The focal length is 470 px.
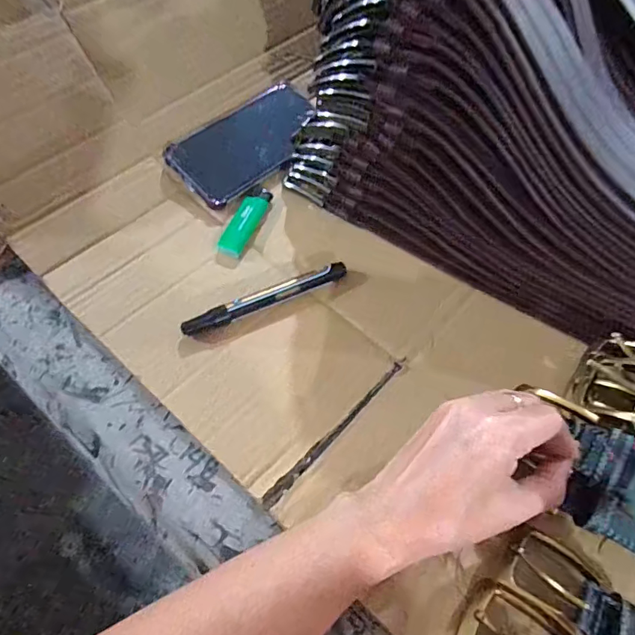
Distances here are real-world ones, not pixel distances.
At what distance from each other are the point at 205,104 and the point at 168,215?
13.2 cm

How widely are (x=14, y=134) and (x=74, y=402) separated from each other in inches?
8.60

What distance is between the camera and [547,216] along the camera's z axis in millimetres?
357

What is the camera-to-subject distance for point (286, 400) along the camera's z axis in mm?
340

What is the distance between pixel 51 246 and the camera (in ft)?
1.306

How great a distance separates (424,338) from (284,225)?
165mm

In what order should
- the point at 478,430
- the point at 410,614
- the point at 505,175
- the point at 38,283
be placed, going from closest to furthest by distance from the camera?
the point at 478,430
the point at 410,614
the point at 505,175
the point at 38,283

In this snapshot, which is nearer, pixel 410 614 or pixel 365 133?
pixel 410 614

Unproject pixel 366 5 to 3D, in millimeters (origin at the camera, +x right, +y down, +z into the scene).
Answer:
(34, -214, 321)

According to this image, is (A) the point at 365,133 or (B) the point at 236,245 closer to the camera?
(A) the point at 365,133

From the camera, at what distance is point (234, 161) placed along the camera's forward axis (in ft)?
1.508

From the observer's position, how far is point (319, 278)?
39.0 centimetres

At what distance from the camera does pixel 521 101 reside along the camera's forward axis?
32.1cm

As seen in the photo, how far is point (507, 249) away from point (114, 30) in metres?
0.392

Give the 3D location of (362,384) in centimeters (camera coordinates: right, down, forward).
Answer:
(3.5, 5.1, 35.7)

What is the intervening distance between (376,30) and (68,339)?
1.061 feet

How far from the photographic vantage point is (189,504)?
0.303 metres

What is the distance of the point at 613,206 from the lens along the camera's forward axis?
342mm

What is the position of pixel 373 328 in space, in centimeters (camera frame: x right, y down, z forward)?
(4.6, 0.9, 38.8)

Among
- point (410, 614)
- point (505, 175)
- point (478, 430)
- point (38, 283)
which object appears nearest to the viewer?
point (478, 430)

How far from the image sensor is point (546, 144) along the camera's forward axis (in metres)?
0.334

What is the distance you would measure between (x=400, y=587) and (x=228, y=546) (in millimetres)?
107
